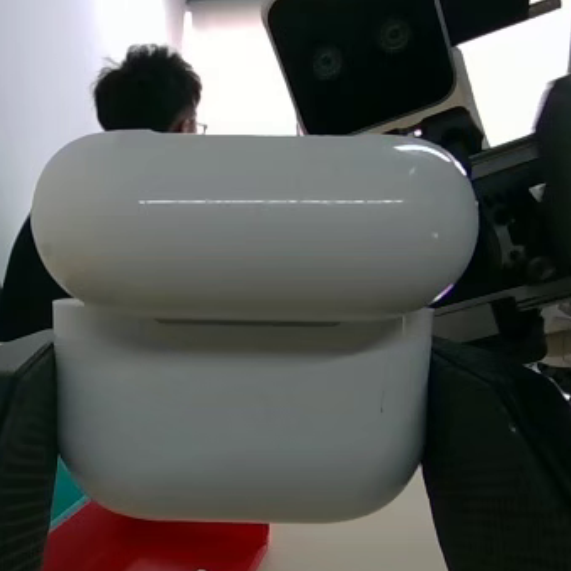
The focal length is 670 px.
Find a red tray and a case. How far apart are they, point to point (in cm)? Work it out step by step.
Red tray: at (160, 570), depth ≈ 33.8 cm
Case: at (243, 410), depth ≈ 8.5 cm
Difference in the image plane ≈ 12.1 cm
Depth difference = 33.8 − 8.5 = 25.3 cm
Straight-line distance = √(difference in the image plane² + depth difference²) = √(12.1² + 25.3²) = 28.0 cm
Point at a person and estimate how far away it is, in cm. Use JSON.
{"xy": [144, 91], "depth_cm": 106.7}
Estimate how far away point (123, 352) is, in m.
0.09
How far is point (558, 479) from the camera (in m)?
0.06
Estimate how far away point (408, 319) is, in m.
0.08
